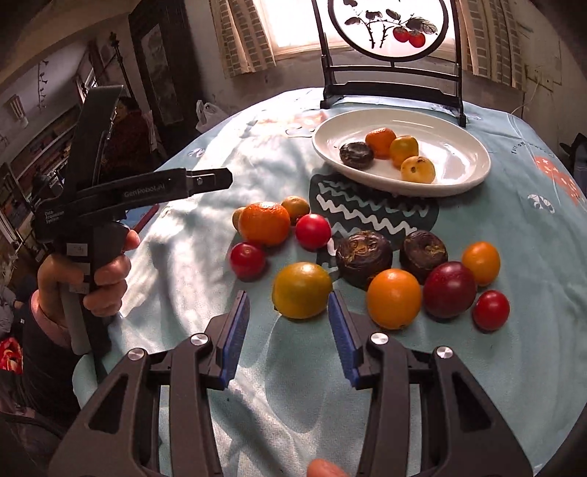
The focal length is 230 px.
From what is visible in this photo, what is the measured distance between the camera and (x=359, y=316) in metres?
0.09

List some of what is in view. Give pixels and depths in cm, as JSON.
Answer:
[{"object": "blue tablecloth", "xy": [190, 235], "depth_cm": 24.9}, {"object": "white oval dish", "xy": [473, 161], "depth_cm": 22.2}, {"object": "greenish-yellow fruit", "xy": [301, 290], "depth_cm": 13.8}]

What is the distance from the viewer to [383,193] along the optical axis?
23.2 centimetres

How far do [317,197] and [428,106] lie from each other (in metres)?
0.50

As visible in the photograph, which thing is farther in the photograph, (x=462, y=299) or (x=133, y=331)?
(x=133, y=331)

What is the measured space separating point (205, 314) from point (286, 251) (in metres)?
0.09

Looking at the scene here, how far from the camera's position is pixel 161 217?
0.30 m

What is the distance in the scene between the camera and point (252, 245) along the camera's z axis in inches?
7.18

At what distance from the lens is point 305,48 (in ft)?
2.98

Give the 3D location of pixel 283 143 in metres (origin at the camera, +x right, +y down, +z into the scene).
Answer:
(-0.013, -0.164, 0.364)

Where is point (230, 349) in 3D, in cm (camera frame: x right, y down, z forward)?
(-2.3, 4.2, 7.8)

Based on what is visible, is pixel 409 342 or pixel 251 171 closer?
pixel 409 342

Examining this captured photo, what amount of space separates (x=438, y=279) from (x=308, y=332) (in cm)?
9.5

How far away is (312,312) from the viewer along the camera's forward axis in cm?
14.2

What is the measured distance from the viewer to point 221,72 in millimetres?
1194

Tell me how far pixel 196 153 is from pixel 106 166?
152.4 cm

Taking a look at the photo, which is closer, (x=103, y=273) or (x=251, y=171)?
(x=103, y=273)

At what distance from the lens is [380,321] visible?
4.98 inches
